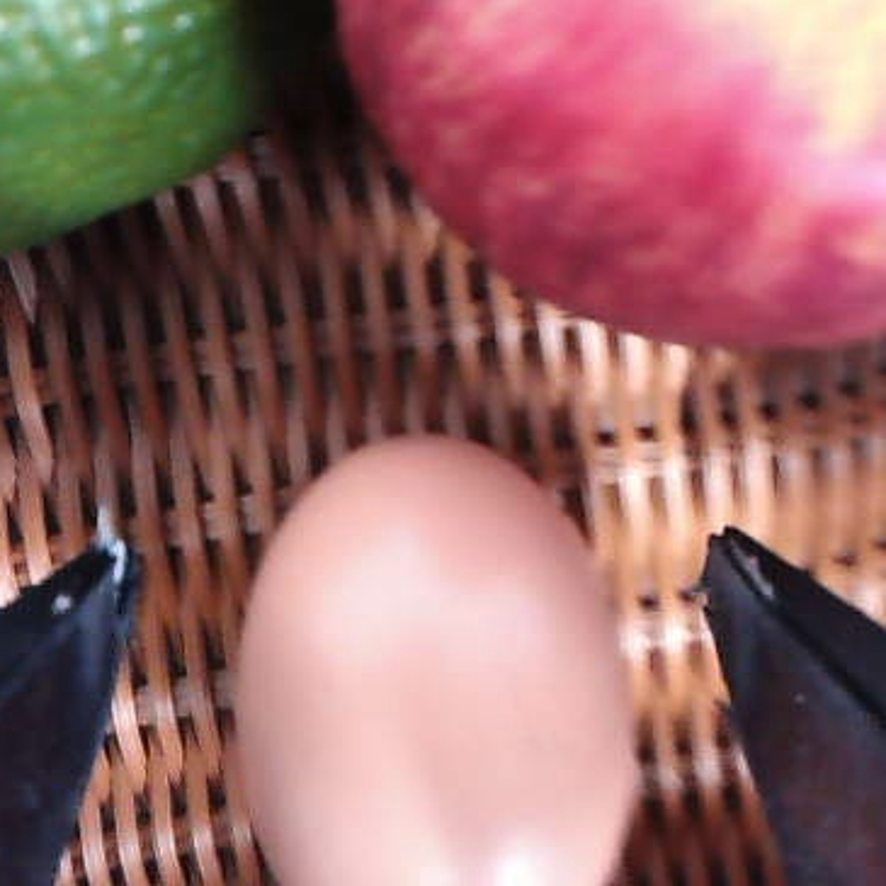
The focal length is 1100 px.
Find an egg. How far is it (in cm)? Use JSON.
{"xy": [435, 702], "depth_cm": 11.0}
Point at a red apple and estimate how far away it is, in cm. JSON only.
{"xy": [758, 25], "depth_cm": 6.6}
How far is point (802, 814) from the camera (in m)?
0.101
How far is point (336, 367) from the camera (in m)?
0.143
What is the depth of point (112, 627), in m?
0.115
